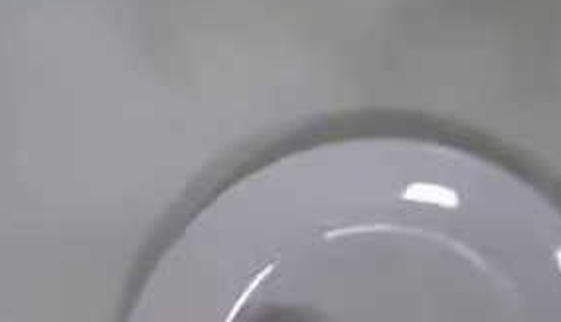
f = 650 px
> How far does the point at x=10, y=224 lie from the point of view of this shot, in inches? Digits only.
15.4
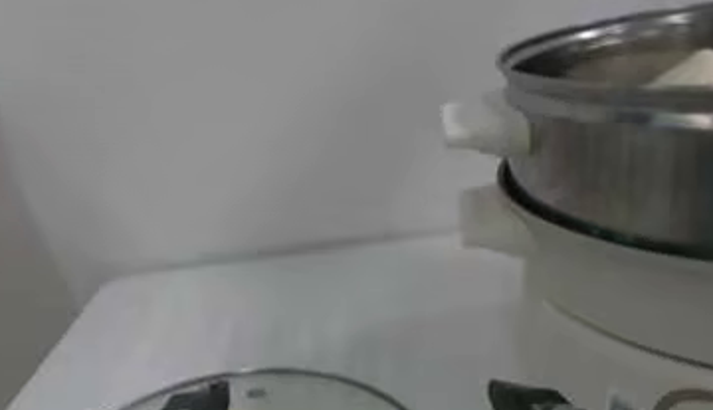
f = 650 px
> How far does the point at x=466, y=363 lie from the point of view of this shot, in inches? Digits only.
19.1
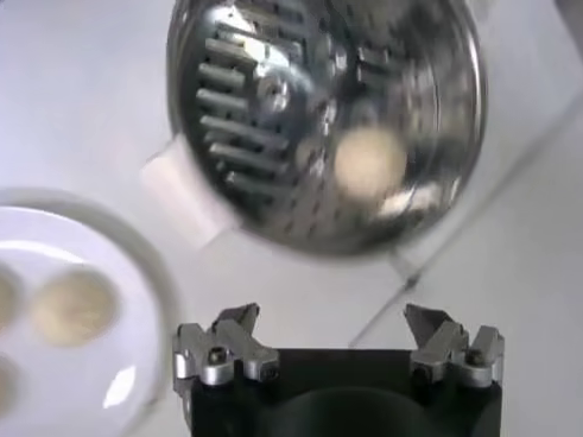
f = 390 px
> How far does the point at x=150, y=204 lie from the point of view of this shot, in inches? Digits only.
18.2
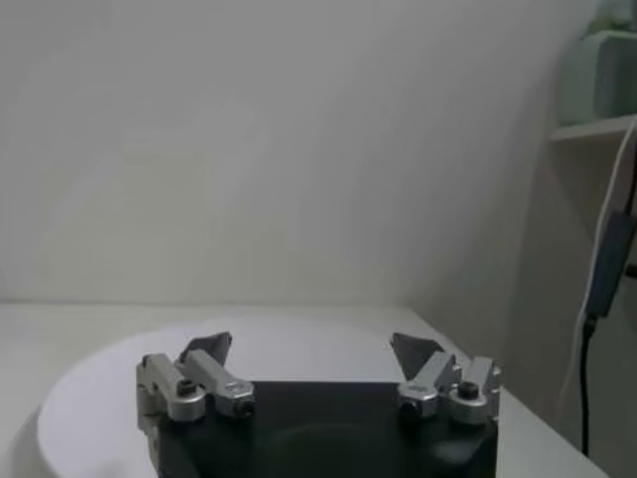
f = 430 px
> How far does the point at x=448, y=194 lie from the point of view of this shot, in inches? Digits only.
26.8
